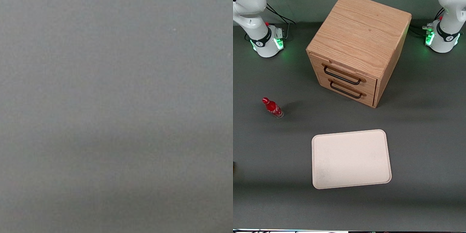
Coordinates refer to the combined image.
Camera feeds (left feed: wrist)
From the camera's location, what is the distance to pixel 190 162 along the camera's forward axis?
0.615 metres

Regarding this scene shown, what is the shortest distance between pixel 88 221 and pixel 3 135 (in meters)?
0.159

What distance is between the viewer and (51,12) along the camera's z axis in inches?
21.47

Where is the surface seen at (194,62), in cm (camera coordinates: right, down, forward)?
(9.0, -6.3, 58.9)

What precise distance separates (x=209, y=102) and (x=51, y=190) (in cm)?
22.2

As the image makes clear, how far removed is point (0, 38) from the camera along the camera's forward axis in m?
0.540

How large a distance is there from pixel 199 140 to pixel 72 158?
15.9cm

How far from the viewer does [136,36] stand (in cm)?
57.0

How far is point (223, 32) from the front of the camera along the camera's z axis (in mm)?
588

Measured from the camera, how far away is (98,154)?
1.938 feet

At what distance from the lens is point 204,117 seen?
0.606 m

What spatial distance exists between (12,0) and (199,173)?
31.5 centimetres

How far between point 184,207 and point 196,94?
0.146 m

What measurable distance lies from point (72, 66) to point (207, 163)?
0.210 m

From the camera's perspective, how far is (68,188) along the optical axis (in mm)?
593

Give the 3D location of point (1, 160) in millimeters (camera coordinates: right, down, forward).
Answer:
(-143, 54, 569)

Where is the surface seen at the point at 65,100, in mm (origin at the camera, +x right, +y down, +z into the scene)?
(-62, -19, 569)

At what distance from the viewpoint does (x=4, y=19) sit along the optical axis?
1.760ft
